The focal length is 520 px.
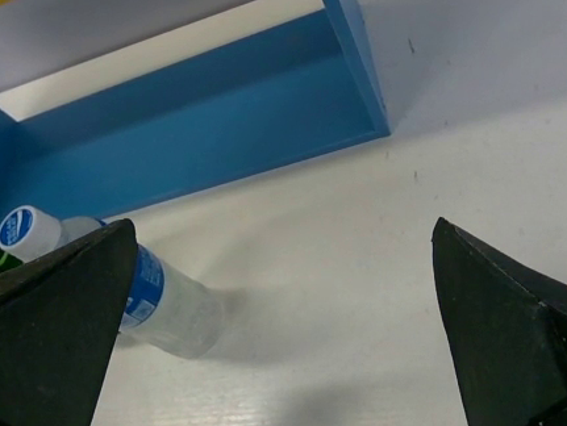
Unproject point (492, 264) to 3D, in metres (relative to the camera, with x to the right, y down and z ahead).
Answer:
(0.043, 0.011, 0.106)

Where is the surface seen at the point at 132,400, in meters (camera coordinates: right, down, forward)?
(-0.132, 0.163, 0.469)

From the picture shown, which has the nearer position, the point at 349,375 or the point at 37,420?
the point at 37,420

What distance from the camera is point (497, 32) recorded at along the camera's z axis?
0.49 m

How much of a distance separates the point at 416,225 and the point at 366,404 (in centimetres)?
14.7

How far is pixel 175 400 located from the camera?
1.484ft

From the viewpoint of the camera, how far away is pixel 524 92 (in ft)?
1.49

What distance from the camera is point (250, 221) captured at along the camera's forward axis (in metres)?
0.51

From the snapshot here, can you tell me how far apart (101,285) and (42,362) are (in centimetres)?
2.9

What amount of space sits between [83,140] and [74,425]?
1.918 ft

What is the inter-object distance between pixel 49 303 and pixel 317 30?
532 mm

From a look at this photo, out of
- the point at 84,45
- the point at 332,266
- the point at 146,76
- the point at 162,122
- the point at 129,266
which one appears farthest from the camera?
the point at 84,45

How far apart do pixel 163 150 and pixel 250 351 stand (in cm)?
25.5

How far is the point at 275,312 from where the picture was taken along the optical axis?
453mm

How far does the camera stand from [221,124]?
22.29 inches

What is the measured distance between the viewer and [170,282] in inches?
15.64

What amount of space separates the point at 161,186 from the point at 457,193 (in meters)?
0.31

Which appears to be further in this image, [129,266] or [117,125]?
[117,125]

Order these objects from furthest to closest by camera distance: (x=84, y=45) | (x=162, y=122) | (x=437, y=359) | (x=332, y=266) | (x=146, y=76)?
(x=84, y=45)
(x=146, y=76)
(x=162, y=122)
(x=332, y=266)
(x=437, y=359)

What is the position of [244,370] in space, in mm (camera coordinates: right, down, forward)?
(-32, 129, 440)

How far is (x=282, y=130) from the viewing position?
1.737 feet

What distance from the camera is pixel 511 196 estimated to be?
0.42 metres

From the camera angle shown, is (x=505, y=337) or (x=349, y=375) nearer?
(x=505, y=337)
